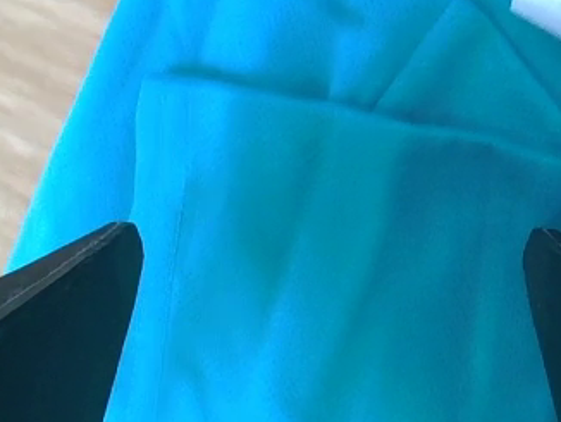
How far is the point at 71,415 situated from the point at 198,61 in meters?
0.10

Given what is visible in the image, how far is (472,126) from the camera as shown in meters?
0.15

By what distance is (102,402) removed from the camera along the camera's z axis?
13.5cm

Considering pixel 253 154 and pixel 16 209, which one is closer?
pixel 253 154

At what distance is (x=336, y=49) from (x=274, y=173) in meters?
0.04

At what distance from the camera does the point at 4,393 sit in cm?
9.7

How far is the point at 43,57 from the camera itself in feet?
0.68

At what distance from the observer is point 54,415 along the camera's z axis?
0.11 metres

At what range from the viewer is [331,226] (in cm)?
16.5

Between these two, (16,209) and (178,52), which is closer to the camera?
(178,52)

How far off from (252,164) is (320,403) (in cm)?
6.1

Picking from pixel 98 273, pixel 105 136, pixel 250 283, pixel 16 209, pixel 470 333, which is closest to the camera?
pixel 98 273

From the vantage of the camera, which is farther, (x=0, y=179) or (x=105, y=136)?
(x=0, y=179)

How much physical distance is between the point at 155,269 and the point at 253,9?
74 mm

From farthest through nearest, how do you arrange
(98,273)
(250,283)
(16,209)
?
(16,209)
(250,283)
(98,273)

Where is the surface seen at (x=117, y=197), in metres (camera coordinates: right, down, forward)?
(-0.046, -0.004, 0.196)

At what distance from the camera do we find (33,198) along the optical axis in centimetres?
21.3

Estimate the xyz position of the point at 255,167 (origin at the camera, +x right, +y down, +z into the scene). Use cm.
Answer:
(-0.6, -1.1, 17.2)

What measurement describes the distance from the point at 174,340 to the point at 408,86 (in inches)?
3.56

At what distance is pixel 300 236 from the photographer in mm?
169

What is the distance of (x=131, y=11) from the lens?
0.19 metres

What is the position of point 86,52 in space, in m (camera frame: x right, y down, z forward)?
(-0.057, -0.047, 0.201)
